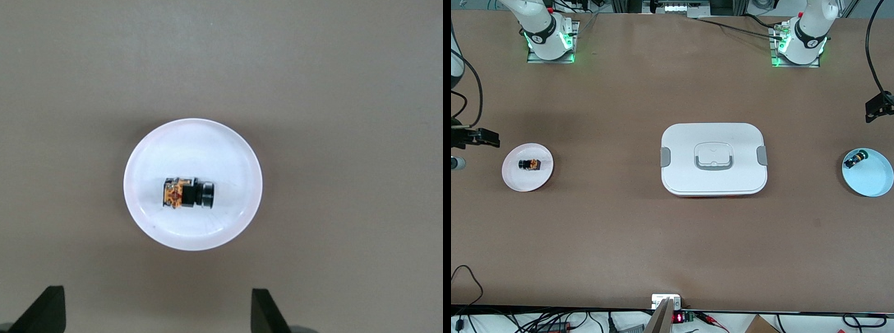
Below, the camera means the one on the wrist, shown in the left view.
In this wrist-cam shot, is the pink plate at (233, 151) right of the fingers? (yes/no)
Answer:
yes
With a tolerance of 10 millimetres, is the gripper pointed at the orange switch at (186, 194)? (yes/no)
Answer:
no
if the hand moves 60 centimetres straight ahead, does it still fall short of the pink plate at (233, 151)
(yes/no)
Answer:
no
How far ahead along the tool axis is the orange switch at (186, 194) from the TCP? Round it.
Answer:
The orange switch at (186, 194): 25 centimetres.
